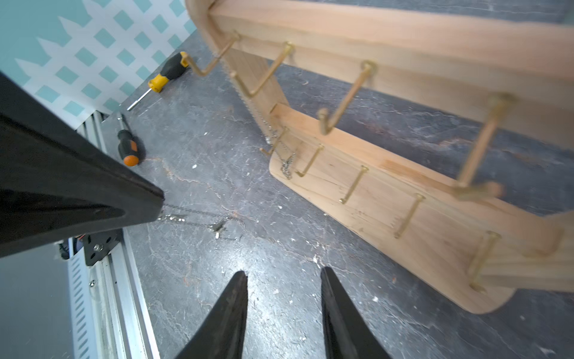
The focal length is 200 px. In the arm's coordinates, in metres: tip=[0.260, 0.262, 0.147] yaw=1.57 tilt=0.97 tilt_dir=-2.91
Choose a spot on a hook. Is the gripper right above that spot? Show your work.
Hook: at (371, 68)
Going straight down, the gripper lands at: (326, 285)
Offset right in the picture ≈ 0.050 m
Offset up in the picture ≈ 0.071 m
Picture right, in the arm's axes = (cos(yaw), sin(yaw)) = (cos(1.57), sin(1.57)) = (0.001, 1.000)
Picture up, in the arm's axes = (-sin(yaw), cos(yaw)) = (-1.000, 0.001)
Move = offset right × picture right + offset up × picture up = 0.050 × (0.001, 1.000) + 0.071 × (-1.000, 0.001) = (-0.071, 0.050) m
Target = tip + move = (0.260, 0.262) + (-0.071, 0.050) = (0.189, 0.312) m
Length of the move = √((-0.071)² + 0.050²) = 0.087 m
Lined up (within 0.02 m)? 0.087 ≥ 0.02, so no
